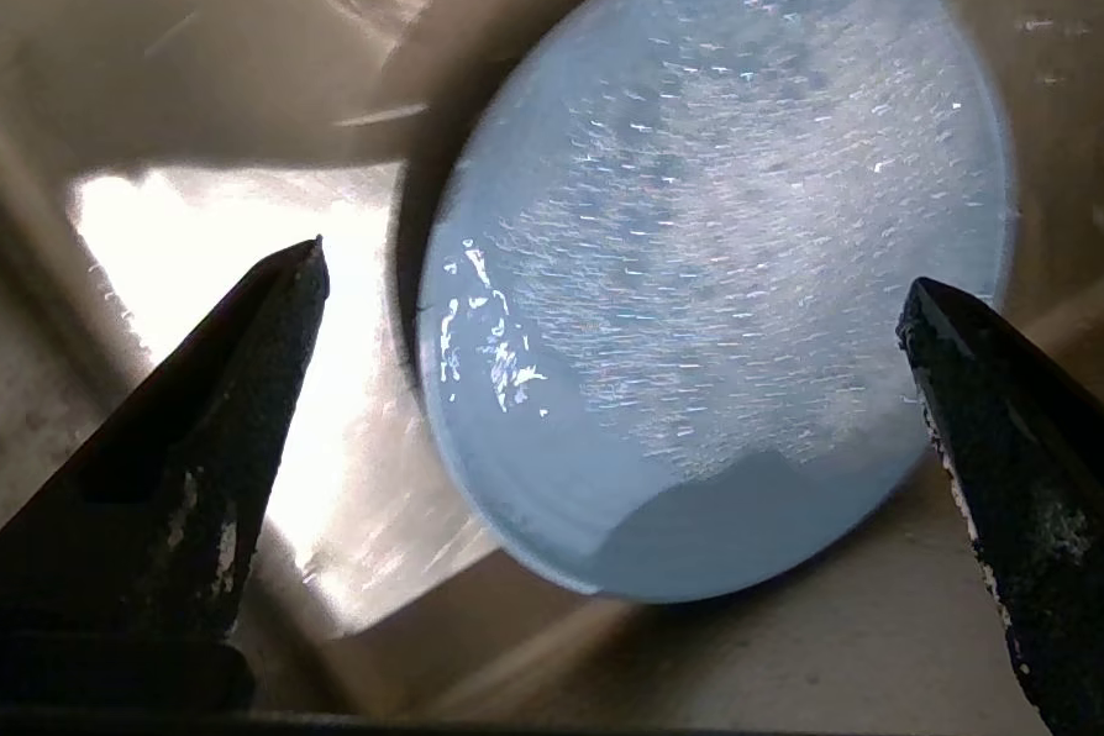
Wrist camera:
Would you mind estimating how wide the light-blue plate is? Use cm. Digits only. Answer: 19.9
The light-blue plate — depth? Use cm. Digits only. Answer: 24.0
